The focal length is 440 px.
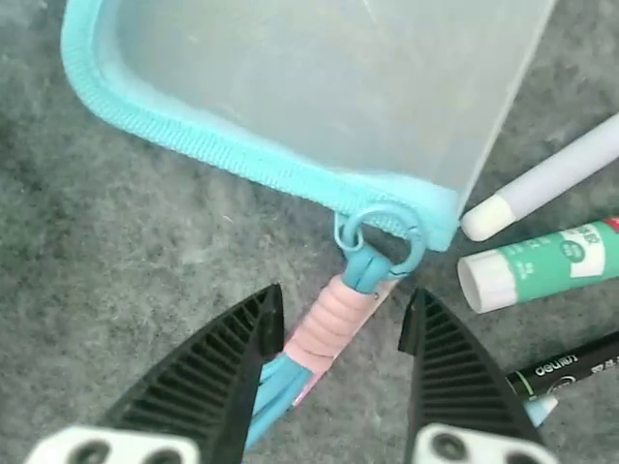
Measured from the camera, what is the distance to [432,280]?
15.8 cm

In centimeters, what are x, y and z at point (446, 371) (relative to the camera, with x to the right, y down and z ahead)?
(3.0, 3.1, 9.6)

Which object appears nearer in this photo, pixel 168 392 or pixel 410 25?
pixel 168 392

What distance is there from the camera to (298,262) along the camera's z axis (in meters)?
0.16

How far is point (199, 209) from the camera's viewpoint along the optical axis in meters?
0.15

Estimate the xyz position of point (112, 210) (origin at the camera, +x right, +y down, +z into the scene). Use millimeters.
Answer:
(-69, -8, 156)

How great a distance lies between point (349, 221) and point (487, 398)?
58 mm

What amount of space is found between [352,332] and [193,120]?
0.265 feet

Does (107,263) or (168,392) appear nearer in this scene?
(168,392)

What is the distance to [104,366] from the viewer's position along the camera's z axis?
167 millimetres

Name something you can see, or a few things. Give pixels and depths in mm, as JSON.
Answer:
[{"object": "green-and-white glue stick", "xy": [541, 265], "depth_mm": 141}, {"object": "white pen", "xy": [551, 177], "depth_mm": 144}, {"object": "black marker", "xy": [571, 367], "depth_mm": 156}, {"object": "pink-wrapped blue pull strap", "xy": [333, 324], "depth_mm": 135}]

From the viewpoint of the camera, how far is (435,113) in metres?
0.15

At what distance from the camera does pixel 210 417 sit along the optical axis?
0.08m

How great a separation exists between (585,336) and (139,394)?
15.5cm

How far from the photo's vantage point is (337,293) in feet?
0.45

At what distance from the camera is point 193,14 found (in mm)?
144

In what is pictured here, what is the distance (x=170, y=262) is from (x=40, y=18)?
0.09 meters
